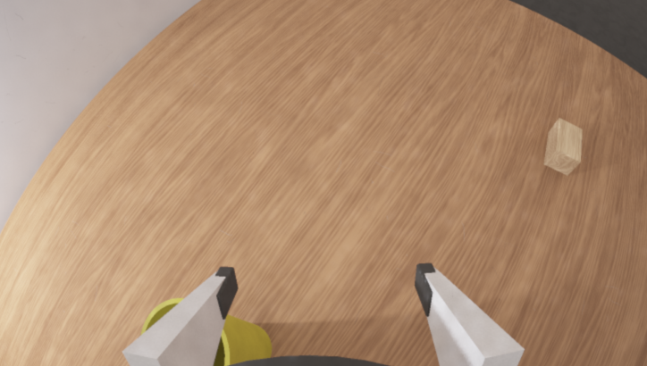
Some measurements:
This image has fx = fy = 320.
Report the depth value at the block at column 564, row 146.
=> 10 in.
Need depth of the spot at pixel column 267, row 11 from the camera.
=> 19 in.
Tell me if the spot at pixel column 441, row 90 is nearer to the camera than 18 in.
=> Yes.
